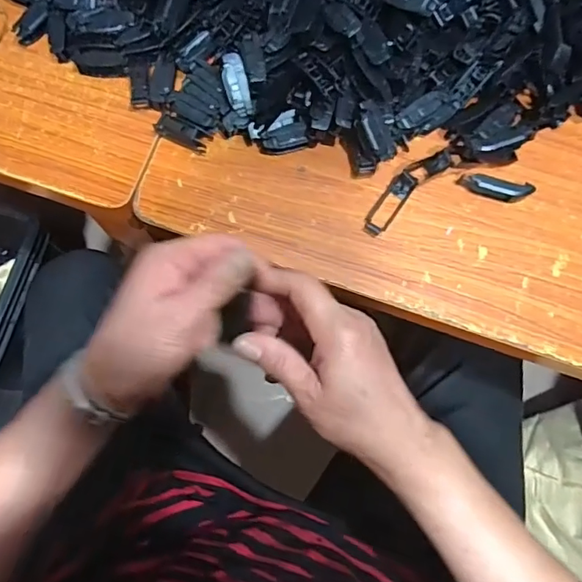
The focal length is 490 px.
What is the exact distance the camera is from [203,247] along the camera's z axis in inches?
11.56

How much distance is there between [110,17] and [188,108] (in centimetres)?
11.7

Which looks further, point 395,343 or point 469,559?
point 395,343

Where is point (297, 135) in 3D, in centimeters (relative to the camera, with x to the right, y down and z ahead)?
(0.3, -12.9, 39.7)

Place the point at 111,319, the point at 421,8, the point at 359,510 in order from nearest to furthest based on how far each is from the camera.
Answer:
the point at 111,319 → the point at 421,8 → the point at 359,510

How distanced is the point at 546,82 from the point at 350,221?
7.42 inches

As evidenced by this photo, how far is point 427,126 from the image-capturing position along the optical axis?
40.4 centimetres

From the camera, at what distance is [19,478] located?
0.28 m

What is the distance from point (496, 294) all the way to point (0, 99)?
1.459 ft

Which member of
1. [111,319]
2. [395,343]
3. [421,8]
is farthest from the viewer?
[395,343]

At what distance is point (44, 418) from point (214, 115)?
262mm

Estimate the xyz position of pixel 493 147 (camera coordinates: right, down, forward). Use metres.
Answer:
(0.157, -0.115, 0.399)

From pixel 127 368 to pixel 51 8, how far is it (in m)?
0.34

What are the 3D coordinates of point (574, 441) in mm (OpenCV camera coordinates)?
(441, 234, 838)

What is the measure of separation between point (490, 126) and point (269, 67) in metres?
0.18

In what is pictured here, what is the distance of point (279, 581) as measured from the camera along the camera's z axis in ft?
1.15

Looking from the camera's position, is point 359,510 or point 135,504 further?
point 359,510

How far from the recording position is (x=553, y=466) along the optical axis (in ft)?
2.72

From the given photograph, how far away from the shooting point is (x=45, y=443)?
282 millimetres

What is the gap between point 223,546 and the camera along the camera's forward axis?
1.229 feet

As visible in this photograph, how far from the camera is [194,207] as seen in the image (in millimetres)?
388

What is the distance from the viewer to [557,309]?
393 millimetres

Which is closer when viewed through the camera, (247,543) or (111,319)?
(111,319)
